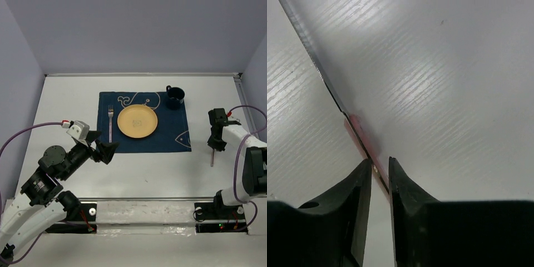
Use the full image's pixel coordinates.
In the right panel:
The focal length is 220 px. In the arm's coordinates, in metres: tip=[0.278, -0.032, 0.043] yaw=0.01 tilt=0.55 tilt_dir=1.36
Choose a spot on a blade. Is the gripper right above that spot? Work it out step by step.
Blade: pixel (314, 61)
Going straight down, the gripper lands at: (377, 151)
Gap right in the picture ≈ -0.038 m
Gap up in the picture ≈ 0.066 m
Picture right, in the arm's axes = (cos(yaw), sin(yaw)) = (cos(0.01), sin(0.01)) = (1.000, 0.010)
Picture up, in the arm's axes = (-sin(yaw), cos(yaw)) = (-0.010, 1.000)
Move = gap right · picture right + gap up · picture up = -0.038 · (1.000, 0.010) + 0.066 · (-0.010, 1.000) = (-0.039, 0.066) m
Target = tip + move = (0.278, -0.032) + (-0.039, 0.066) = (0.239, 0.034) m
Length of the move = √((-0.039)² + 0.066²) = 0.077 m
Lined up (within 0.02 m)? 0.077 ≥ 0.02, so no
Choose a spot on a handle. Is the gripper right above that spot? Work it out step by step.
Handle: pixel (357, 134)
Going straight down, the gripper lands at: (377, 151)
Gap right in the picture ≈ -0.014 m
Gap up in the picture ≈ 0.016 m
Picture right, in the arm's axes = (cos(yaw), sin(yaw)) = (cos(0.01), sin(0.01)) = (1.000, 0.010)
Picture up, in the arm's axes = (-sin(yaw), cos(yaw)) = (-0.010, 1.000)
Move = gap right · picture right + gap up · picture up = -0.014 · (1.000, 0.010) + 0.016 · (-0.010, 1.000) = (-0.014, 0.016) m
Target = tip + move = (0.278, -0.032) + (-0.014, 0.016) = (0.264, -0.016) m
Length of the move = √((-0.014)² + 0.016²) = 0.021 m
Lined up (within 0.02 m)? 0.021 ≥ 0.02, so no
